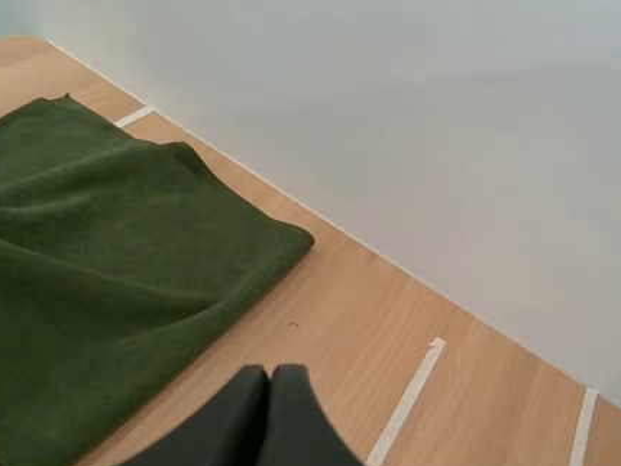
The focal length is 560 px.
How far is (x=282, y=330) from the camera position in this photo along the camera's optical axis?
53.2 cm

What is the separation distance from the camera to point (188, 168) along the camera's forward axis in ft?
2.080

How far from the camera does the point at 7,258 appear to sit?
48.4 cm

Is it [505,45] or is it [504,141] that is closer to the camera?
[505,45]

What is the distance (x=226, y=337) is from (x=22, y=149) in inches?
11.95

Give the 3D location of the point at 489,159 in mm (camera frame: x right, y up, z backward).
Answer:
(165, 67, -507)

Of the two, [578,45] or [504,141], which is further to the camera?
[504,141]

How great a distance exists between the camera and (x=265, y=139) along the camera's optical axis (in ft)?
2.100

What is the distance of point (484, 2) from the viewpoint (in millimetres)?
439

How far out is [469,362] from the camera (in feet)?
1.844

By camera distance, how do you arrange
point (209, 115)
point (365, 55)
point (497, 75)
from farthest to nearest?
point (209, 115) → point (365, 55) → point (497, 75)

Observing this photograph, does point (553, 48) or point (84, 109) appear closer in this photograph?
point (553, 48)

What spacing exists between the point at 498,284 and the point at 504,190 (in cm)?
11.1

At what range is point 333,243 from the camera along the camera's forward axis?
630 millimetres

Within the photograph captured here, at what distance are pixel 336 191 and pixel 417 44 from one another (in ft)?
0.634

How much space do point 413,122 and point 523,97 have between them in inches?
4.17

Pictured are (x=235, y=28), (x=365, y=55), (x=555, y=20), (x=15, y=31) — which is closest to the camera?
(x=555, y=20)

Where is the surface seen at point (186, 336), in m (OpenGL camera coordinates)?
(-0.107, -0.090, -0.492)

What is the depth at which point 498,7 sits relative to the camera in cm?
43.6

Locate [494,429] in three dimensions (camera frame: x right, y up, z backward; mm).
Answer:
(172, -184, -514)

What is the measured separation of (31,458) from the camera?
392mm

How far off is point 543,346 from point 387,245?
0.199 m

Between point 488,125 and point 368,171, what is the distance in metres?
0.140
